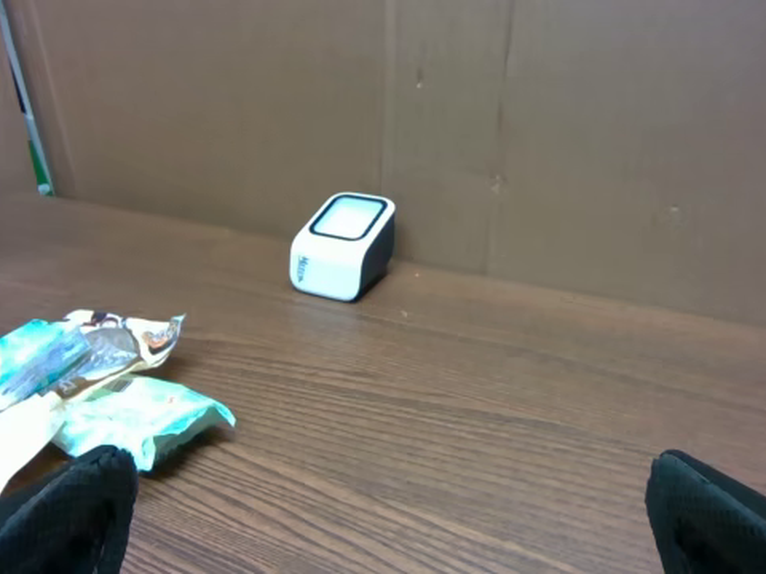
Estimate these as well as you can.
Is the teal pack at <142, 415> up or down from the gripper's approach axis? You'd move down.
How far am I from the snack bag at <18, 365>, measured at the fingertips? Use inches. Distance is 14.3 inches.
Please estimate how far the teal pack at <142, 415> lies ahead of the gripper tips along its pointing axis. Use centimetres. 20.4 centimetres more.
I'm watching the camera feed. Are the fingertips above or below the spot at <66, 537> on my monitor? In the camera image, the fingertips are above the spot at <66, 537>.
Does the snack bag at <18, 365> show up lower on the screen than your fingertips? No.
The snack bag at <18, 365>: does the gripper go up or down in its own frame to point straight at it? The gripper should go down.
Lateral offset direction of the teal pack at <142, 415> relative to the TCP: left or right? Left!
